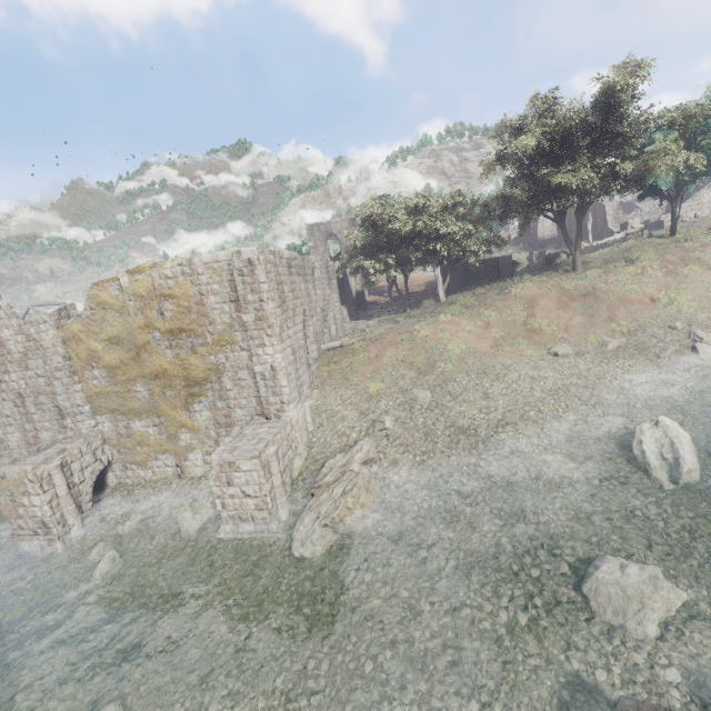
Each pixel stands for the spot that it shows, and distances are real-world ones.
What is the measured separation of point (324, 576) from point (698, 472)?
12052 millimetres

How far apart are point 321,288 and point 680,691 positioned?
71.2ft

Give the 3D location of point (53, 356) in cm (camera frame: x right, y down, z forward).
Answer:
(-1334, 2, 1573)

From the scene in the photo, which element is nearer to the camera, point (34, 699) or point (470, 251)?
point (34, 699)

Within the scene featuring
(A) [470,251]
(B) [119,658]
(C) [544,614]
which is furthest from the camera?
(A) [470,251]

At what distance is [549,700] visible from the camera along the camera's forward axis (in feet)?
22.4

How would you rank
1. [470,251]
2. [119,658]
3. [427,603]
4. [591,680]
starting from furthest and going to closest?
[470,251]
[119,658]
[427,603]
[591,680]

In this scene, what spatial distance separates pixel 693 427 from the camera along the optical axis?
1321cm

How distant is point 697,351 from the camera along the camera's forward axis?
17.8m

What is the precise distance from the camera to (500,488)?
474 inches

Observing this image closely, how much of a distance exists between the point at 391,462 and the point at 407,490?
158cm

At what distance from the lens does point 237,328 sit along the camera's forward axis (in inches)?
587

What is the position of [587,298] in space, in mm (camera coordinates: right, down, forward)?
(14681, -3626, 22531)

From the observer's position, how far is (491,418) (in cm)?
1539

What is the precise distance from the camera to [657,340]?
19219 millimetres

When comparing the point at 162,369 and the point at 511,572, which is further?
the point at 162,369

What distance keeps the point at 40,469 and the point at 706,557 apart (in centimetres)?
2150

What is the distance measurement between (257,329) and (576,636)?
13.2m

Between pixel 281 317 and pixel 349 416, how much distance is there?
19.1 ft

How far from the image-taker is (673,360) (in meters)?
17.6

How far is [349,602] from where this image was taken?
379 inches

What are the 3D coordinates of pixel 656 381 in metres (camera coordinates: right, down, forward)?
(13.80, 1.20, 16.33)

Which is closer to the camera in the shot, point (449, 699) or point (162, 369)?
point (449, 699)
